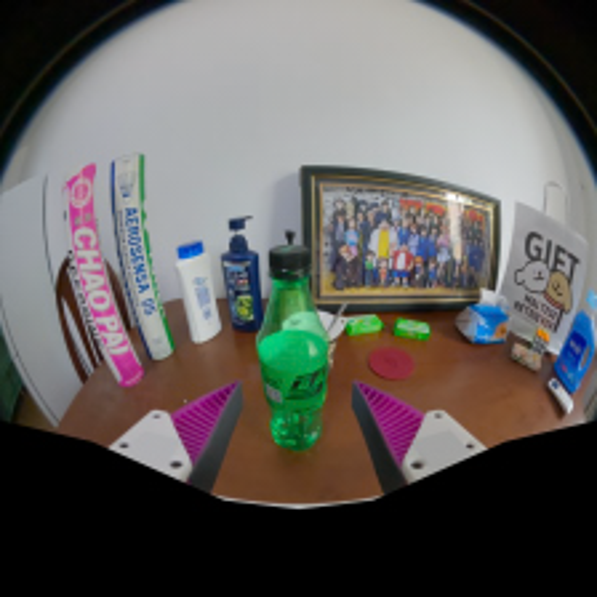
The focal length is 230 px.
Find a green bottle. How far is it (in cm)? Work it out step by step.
Location: (294, 339)
Edge pixels: (257, 341), (326, 341)
Size in pixels = 326 − 257 = 69 px
True size ≈ 5.8 cm
Distance = focal length × true size ÷ size in pixels = 230 × 5.8 ÷ 69 = 19.3 cm
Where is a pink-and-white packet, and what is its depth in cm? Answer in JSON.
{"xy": [102, 331], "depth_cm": 26.9}
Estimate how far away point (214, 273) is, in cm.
63.0
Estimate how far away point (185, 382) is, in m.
0.36
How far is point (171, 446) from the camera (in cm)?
6.9
